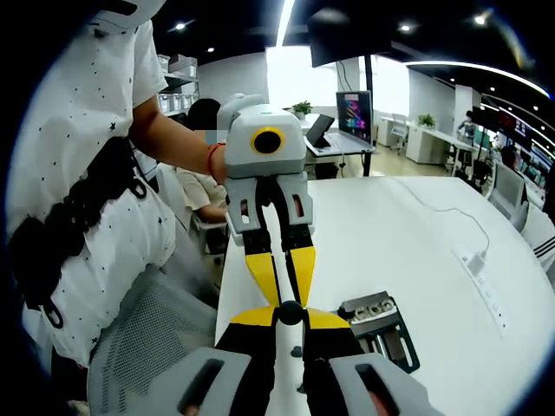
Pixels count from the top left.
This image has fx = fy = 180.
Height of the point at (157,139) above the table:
28 cm
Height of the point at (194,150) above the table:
24 cm
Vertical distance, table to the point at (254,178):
23 cm
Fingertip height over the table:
17 cm
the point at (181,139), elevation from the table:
27 cm
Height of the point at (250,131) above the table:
28 cm
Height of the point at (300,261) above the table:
19 cm
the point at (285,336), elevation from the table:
0 cm
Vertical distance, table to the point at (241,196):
22 cm
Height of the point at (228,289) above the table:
0 cm
